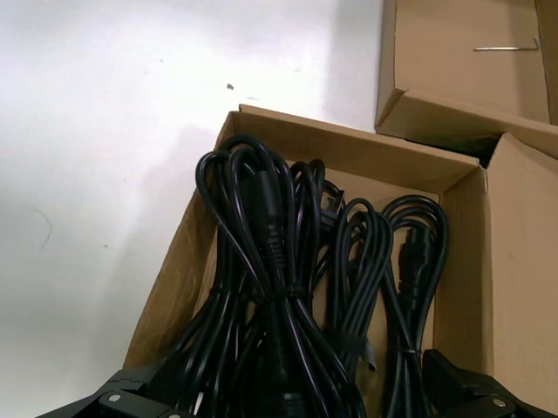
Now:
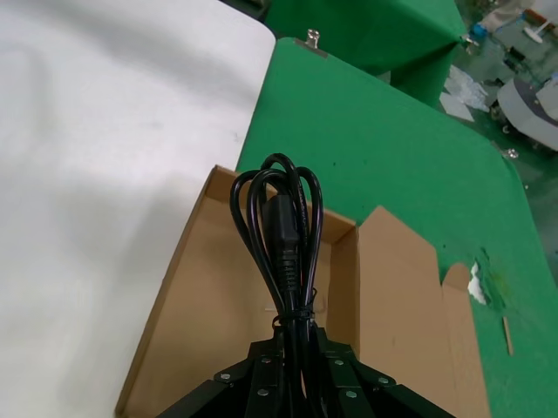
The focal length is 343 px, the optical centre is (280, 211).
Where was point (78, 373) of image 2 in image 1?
[333, 94]
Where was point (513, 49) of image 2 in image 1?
out of view
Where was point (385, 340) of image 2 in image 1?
out of view
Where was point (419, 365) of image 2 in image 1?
out of view
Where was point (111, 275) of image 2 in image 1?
[333, 27]
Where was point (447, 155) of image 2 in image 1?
out of view
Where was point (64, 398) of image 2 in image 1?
[330, 109]
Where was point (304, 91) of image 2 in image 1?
out of view
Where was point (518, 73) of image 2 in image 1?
out of view
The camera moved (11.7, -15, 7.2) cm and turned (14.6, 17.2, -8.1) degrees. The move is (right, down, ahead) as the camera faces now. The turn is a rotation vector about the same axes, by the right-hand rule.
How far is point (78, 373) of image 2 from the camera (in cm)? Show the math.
In image 1: (333, 94)
Lens distortion: small
Without the rotation = (333, 94) rotated by (-14.6, -17.2, 8.1) degrees = (238, 187)
Parallax in y = 187 - 373 = -186 px
Pixels from centre = 187 - 211 = -24 px
Depth = (focal length * move down - pixels from centre * move ahead) / parallax = (343 * (-15) - (-24) * 7.2) / (-186) = (-5145 - (-172.8)) / (-186) = -4972.2 / (-186) = 26.7 cm
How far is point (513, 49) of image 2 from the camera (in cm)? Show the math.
In image 1: out of view, so can't triangulate
Depth by eye ≈ 416.5 cm
